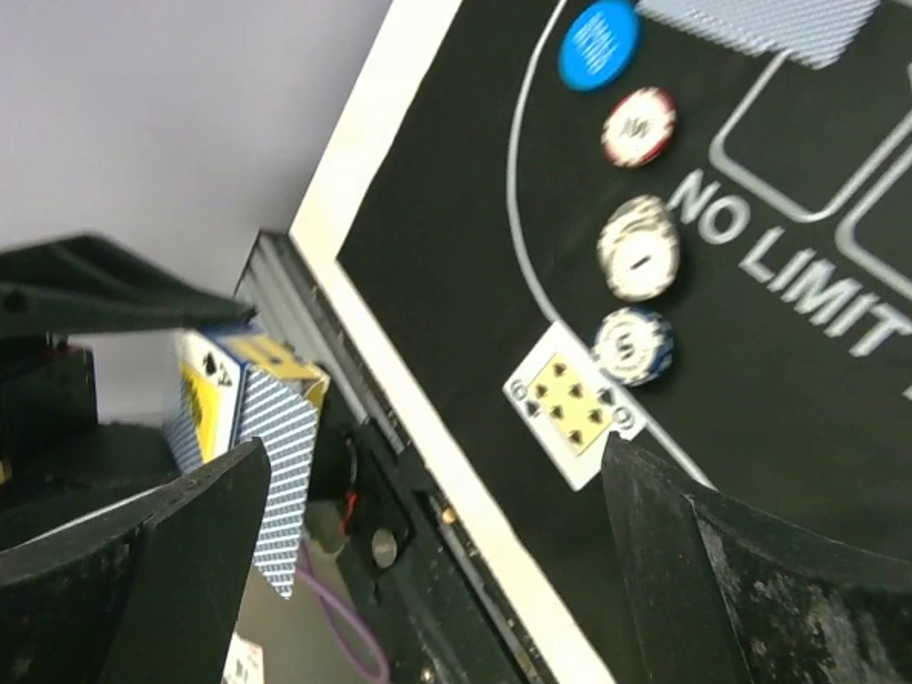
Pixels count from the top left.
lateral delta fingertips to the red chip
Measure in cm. Right 11 centimeters.
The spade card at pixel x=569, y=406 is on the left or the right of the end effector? Right.
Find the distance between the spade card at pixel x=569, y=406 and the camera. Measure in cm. 37 centimeters.
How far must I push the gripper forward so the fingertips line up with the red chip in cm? 23 centimeters.
